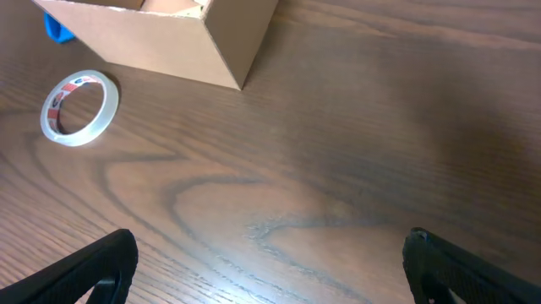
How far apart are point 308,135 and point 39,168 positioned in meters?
0.306

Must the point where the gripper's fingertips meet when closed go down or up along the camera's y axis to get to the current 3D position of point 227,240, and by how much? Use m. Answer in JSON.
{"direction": "down", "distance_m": 0.044}

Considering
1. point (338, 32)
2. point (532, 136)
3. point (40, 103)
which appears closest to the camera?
point (532, 136)

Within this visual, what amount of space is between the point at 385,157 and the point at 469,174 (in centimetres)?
6.5

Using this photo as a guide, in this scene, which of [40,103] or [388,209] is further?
[40,103]

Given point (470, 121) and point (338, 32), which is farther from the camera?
point (338, 32)

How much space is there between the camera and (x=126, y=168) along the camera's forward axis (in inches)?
11.31

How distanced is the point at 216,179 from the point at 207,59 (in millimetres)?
112

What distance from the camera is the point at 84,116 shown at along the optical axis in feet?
1.054

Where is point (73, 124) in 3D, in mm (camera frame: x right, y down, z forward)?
(-230, -31, 321)

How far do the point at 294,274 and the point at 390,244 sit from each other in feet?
0.262

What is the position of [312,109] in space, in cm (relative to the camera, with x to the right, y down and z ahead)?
(4.3, -4.0, 26.7)

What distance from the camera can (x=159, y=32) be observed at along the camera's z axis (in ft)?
0.767

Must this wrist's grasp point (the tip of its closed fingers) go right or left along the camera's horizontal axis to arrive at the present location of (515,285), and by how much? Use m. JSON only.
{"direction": "right", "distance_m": 0.053}

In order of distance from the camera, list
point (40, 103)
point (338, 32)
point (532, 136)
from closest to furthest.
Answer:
point (532, 136) → point (338, 32) → point (40, 103)

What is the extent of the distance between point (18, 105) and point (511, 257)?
0.538 meters

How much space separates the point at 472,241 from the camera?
20.5 centimetres

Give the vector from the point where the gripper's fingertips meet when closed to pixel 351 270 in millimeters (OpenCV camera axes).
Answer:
(66, 60, 121)

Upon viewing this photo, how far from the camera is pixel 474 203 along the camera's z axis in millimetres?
213

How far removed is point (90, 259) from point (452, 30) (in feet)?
1.085

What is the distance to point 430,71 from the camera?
255 mm

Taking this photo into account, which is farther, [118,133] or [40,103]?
[40,103]

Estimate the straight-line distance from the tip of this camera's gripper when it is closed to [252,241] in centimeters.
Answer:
15.0

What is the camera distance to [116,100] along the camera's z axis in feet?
1.039

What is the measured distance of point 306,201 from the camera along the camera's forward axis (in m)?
0.240

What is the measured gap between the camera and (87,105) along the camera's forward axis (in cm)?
32.6

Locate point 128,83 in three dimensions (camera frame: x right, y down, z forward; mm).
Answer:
(-166, -80, 324)
